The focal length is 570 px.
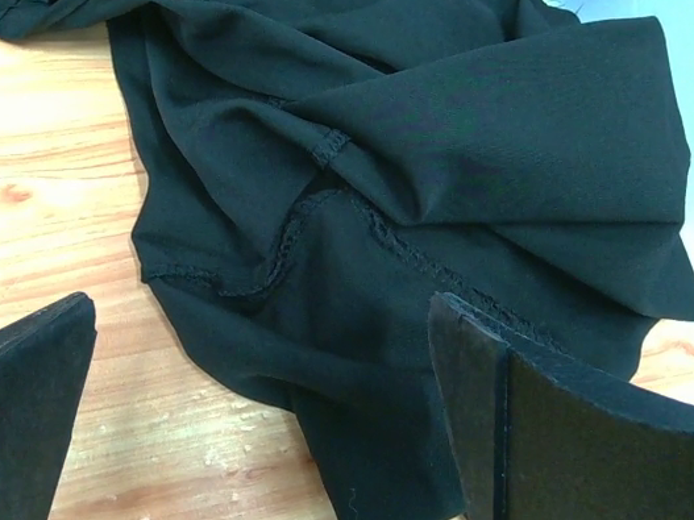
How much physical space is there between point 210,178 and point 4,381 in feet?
0.32

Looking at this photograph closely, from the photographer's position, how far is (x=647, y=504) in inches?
2.62

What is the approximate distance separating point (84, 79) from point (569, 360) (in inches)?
8.11

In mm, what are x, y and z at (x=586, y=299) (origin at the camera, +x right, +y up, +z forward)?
(86, -14, 216)

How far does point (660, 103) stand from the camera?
0.19m

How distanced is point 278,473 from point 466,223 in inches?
4.10

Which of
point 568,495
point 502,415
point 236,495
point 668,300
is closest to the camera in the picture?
point 568,495

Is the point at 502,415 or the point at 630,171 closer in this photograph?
the point at 502,415

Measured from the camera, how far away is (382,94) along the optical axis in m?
0.18

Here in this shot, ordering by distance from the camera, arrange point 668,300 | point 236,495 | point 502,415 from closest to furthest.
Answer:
1. point 502,415
2. point 236,495
3. point 668,300

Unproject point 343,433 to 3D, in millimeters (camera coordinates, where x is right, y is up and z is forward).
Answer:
(-2, -52, 174)

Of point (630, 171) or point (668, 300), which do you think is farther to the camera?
point (668, 300)

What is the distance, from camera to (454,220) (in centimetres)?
18.6

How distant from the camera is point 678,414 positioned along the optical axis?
7.9cm

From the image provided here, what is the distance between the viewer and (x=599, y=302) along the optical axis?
220 mm

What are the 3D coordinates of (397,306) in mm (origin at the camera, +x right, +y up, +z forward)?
(15, -14, 178)

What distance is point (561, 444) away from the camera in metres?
0.09

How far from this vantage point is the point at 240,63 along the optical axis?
0.20 m

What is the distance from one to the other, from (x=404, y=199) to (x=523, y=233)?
44 mm

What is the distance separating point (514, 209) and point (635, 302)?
0.07 meters

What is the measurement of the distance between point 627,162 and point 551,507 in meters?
0.13

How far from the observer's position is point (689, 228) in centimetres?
32.9

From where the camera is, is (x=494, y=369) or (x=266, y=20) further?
(x=266, y=20)
